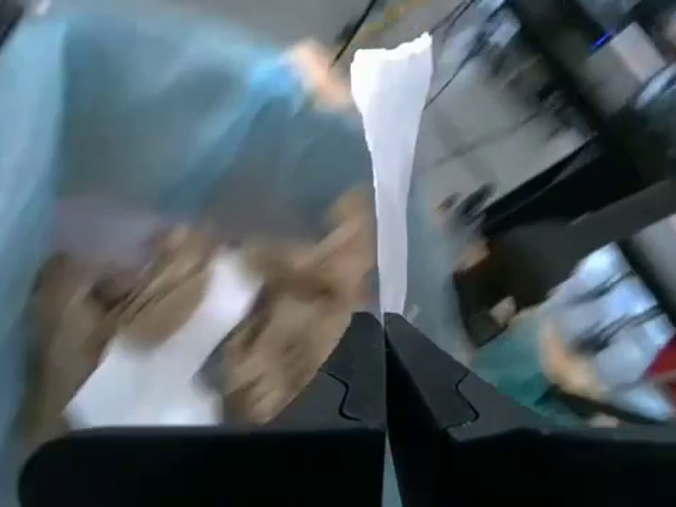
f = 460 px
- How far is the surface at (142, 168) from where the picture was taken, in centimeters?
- 21.9 cm
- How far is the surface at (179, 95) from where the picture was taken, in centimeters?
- 20.5 cm
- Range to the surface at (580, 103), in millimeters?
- 711 mm
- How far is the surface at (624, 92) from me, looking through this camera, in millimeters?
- 710 mm
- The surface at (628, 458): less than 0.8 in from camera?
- no
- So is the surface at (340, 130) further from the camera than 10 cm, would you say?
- yes
